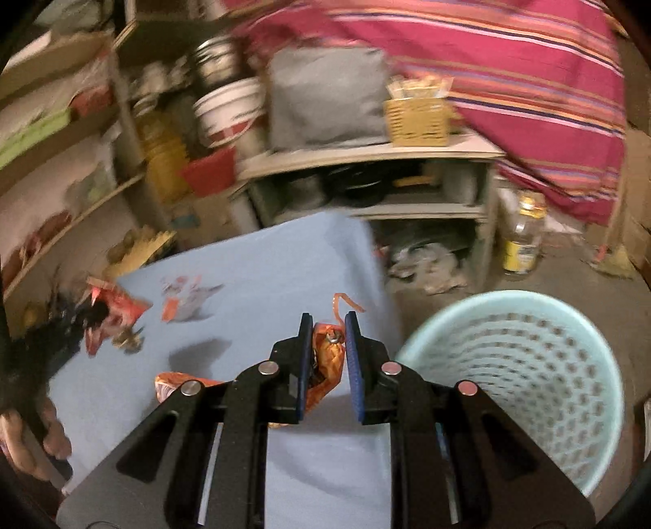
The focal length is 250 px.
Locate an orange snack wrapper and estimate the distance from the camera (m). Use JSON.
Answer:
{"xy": [326, 366], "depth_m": 0.105}

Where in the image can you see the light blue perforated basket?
(529,366)

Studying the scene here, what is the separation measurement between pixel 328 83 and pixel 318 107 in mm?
82

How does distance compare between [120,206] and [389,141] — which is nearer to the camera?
[389,141]

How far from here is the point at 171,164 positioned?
0.846 m

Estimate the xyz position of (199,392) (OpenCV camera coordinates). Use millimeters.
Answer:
(-38, 41, 62)

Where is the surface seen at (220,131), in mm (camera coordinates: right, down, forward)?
(-412, -501, 837)

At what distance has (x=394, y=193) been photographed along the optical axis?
800mm

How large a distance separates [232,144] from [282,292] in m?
0.788

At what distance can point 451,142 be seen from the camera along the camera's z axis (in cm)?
58.1

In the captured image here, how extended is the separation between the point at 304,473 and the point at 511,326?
26.2cm

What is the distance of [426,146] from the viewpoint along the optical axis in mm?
566

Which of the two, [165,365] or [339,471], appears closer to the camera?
[339,471]

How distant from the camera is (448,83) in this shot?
0.658m

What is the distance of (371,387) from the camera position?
0.238 feet

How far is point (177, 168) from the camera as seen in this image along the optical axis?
2.858 feet

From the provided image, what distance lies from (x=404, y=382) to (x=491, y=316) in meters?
0.225

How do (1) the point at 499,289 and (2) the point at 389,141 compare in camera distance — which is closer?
(2) the point at 389,141

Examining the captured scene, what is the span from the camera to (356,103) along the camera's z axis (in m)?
0.602

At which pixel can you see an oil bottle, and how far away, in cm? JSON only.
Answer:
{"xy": [523, 240], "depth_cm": 73.1}
